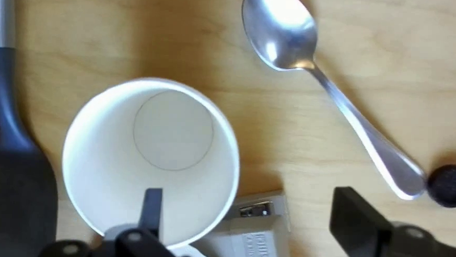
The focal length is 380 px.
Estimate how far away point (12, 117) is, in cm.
29.0
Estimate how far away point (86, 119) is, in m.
0.184
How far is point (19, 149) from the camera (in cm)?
30.0
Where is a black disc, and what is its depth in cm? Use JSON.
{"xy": [452, 186], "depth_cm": 27.7}
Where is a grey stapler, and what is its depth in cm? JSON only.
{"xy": [255, 250], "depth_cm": 24.8}
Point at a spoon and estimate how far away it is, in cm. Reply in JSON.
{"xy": [281, 28], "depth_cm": 25.5}
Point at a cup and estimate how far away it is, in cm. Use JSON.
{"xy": [177, 129], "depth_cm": 29.0}
